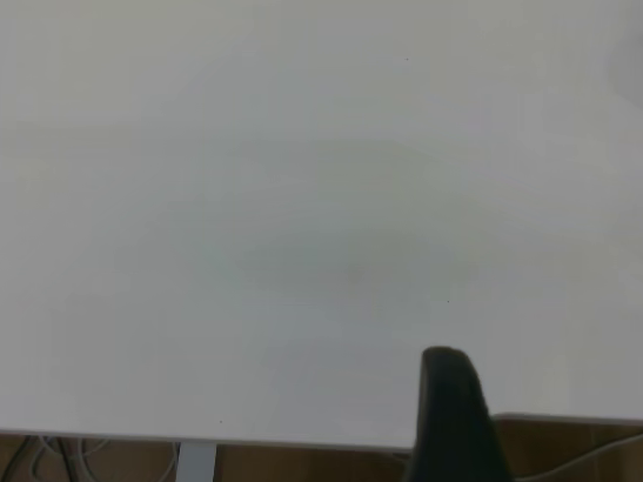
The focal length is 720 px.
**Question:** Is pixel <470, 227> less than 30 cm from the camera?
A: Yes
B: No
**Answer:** B: No

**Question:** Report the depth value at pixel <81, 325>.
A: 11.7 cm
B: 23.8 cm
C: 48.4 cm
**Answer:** C: 48.4 cm

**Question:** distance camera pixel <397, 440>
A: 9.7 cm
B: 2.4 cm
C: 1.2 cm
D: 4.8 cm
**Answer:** A: 9.7 cm

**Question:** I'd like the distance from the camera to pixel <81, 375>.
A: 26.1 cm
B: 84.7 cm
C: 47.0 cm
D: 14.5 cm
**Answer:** C: 47.0 cm

